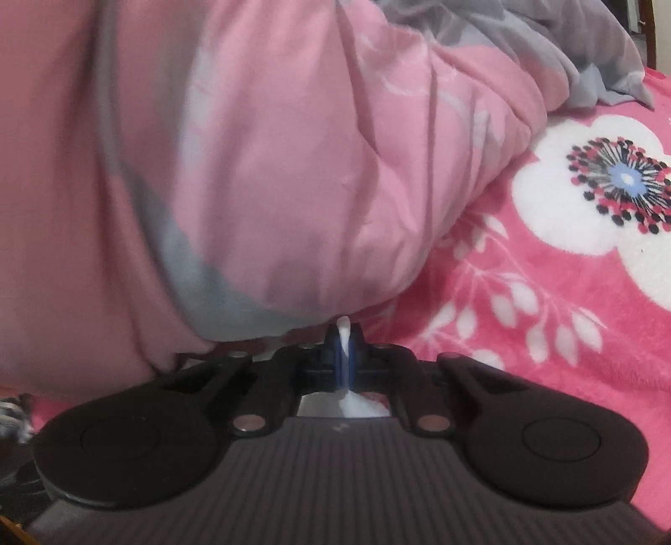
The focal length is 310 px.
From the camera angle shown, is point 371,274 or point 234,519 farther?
point 371,274

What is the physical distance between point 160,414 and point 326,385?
0.05 m

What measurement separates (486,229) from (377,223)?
0.333ft

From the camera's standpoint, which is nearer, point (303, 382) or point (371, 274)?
point (303, 382)

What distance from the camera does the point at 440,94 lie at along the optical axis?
13.4 cm

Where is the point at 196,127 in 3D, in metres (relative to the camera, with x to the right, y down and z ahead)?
(-0.054, -0.053, 0.097)

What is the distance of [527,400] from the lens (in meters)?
0.06

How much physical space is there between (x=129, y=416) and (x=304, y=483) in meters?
0.04

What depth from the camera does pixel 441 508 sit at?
36 mm

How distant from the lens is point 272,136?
107 mm

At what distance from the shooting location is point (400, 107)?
0.13 metres

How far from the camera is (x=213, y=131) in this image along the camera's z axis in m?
0.10

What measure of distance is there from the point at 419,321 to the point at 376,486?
5.47 inches

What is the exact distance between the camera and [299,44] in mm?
101

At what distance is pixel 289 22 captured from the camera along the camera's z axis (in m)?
0.10

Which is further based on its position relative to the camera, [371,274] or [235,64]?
[371,274]

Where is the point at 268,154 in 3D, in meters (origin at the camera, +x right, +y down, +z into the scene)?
(-0.027, -0.043, 0.108)
